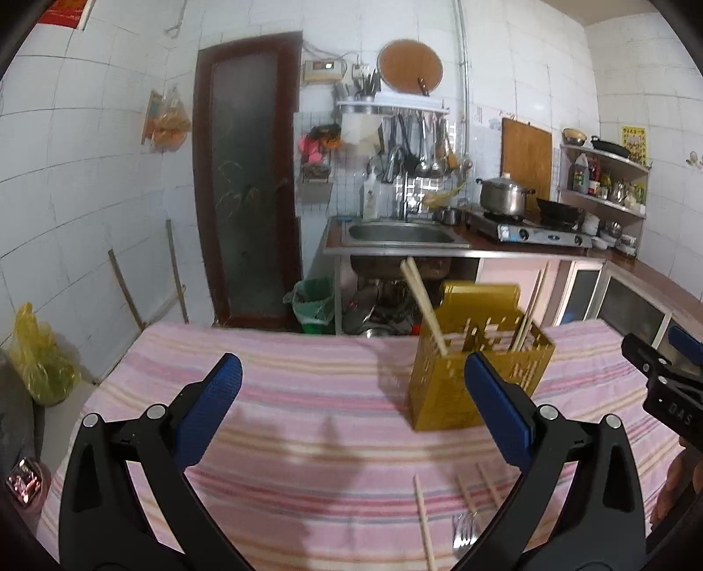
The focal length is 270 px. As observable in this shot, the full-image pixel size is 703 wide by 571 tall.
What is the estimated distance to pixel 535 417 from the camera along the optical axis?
0.201 ft

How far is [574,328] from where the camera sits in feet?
1.444

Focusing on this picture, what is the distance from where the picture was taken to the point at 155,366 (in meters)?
0.342

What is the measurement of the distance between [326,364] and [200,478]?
0.250 meters

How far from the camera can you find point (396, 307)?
4.677 feet

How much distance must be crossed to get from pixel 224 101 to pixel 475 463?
70.92 inches

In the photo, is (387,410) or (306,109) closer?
(387,410)

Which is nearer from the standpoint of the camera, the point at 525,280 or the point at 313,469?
the point at 313,469

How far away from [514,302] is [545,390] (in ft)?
0.571

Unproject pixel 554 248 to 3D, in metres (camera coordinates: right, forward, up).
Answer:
(0.983, 1.039, 0.150)

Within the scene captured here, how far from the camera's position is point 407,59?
3.630 feet

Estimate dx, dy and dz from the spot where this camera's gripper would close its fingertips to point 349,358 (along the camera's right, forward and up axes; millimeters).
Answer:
(-2, 283, -88)

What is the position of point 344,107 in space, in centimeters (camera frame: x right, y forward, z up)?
(-3.4, 117.0, 86.9)

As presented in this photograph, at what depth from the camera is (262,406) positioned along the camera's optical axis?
12.41 inches

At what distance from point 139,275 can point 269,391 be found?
4.478ft

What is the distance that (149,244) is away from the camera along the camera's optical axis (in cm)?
126.3

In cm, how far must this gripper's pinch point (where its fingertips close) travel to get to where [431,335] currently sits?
16.6

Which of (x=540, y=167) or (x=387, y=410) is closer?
(x=387, y=410)

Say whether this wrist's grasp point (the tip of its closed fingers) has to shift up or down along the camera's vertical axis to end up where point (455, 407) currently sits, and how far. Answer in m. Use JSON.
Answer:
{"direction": "down", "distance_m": 0.109}

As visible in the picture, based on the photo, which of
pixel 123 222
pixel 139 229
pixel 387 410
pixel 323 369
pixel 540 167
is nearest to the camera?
pixel 387 410

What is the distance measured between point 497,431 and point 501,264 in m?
1.147

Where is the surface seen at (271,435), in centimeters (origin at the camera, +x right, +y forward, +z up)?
(-9.6, 27.6, -18.5)

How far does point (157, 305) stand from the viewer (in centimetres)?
133.3

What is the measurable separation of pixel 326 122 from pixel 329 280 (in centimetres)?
86.9

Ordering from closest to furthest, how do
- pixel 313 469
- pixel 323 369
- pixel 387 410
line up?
1. pixel 313 469
2. pixel 387 410
3. pixel 323 369

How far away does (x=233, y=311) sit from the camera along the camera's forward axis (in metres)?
1.753

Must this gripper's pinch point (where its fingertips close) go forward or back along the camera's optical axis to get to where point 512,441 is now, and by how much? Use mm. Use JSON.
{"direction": "back", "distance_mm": 68}
